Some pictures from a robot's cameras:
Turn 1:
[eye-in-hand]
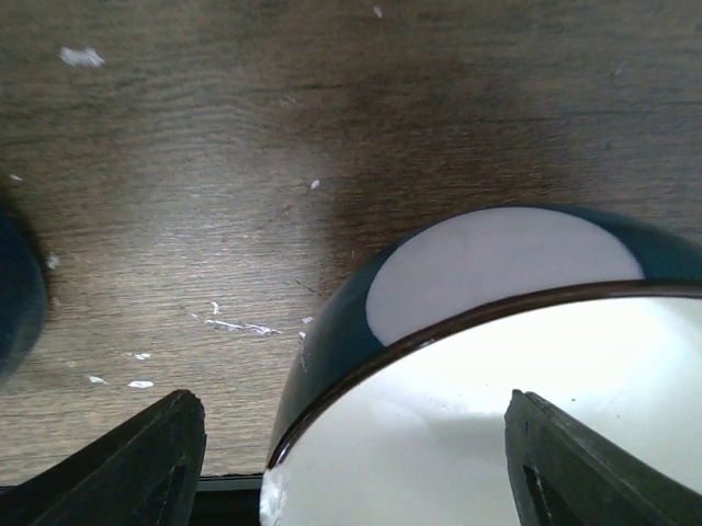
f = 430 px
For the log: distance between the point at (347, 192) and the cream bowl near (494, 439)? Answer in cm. 9.5
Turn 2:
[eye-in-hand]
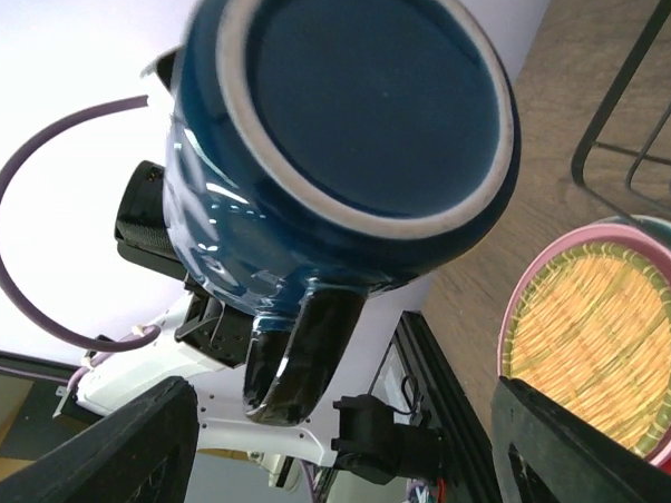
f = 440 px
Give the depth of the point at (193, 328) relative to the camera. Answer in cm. 33.2
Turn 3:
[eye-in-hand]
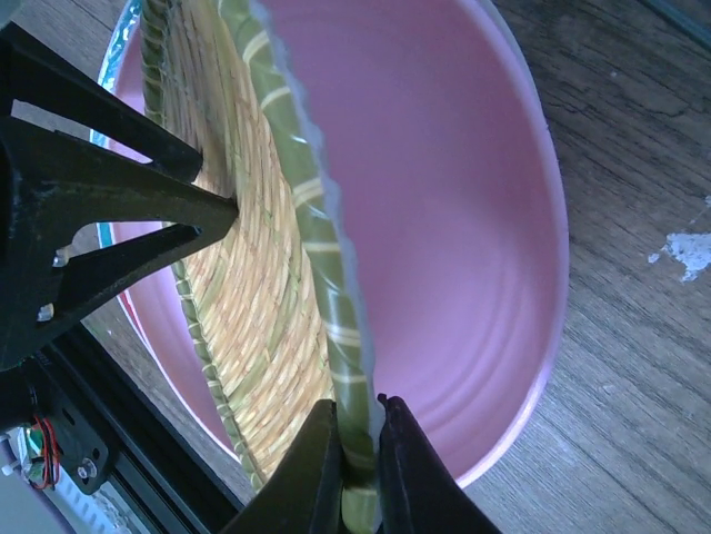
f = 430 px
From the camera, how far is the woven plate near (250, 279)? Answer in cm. 15.6
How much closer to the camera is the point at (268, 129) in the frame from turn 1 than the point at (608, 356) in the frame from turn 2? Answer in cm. 21.6
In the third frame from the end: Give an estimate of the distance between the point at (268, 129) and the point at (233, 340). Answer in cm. 6.9
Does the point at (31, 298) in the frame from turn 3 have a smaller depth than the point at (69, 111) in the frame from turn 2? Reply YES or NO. YES
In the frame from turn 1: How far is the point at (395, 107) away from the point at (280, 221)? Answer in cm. 4.3
